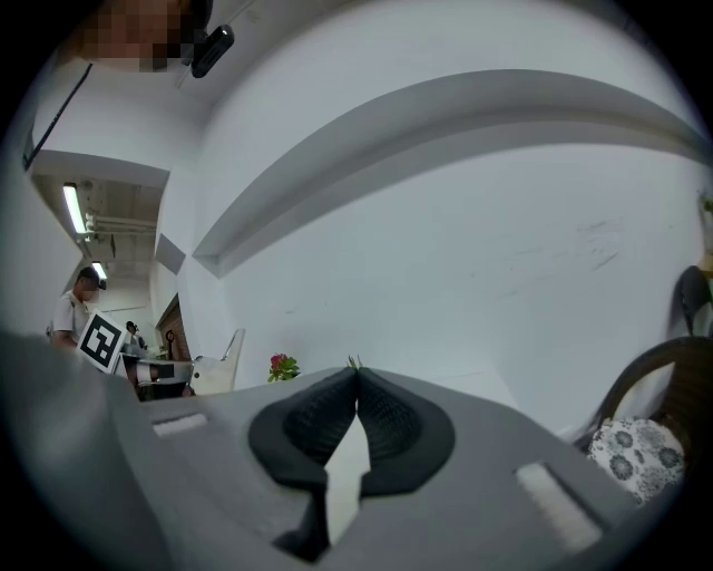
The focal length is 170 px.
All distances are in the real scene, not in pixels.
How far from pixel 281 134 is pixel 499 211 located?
2.173 ft

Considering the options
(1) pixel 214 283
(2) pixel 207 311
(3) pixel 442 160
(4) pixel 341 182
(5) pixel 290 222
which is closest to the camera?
(3) pixel 442 160

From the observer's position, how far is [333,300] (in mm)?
528

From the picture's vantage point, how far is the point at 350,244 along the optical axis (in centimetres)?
49.9

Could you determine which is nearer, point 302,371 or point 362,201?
point 362,201

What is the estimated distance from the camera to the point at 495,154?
32.0cm

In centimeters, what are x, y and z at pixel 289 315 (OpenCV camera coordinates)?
(-26.5, 12.1, 60.9)

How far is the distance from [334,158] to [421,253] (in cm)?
40.7

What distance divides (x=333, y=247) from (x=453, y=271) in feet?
1.165

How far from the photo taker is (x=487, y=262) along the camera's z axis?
0.355 m

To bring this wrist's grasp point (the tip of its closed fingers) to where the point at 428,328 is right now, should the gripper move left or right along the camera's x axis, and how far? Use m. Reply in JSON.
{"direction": "right", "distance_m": 0.191}

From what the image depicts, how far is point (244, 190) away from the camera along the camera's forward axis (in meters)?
0.467

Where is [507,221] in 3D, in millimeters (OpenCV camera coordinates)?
(375, -156, 328)

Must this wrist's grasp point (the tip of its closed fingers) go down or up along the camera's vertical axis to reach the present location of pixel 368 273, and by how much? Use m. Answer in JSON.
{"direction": "up", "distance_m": 0.080}

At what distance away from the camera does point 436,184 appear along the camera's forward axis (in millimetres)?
395

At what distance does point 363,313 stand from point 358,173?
0.439m

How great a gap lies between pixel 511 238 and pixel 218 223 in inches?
40.43

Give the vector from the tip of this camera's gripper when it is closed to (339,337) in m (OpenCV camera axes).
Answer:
(-0.056, 0.121, 0.418)

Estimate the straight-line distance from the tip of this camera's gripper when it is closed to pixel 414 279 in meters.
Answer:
0.363

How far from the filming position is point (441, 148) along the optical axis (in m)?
0.378

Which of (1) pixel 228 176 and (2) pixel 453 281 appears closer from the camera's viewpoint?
(2) pixel 453 281

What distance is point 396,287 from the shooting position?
1.474ft

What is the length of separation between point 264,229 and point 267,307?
1.106ft

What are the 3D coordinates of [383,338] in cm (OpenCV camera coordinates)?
(7.2, 15.8, 46.6)

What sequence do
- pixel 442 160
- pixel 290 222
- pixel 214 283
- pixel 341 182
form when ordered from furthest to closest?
1. pixel 214 283
2. pixel 290 222
3. pixel 341 182
4. pixel 442 160

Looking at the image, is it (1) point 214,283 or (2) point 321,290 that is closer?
(2) point 321,290

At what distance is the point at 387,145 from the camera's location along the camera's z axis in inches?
17.20
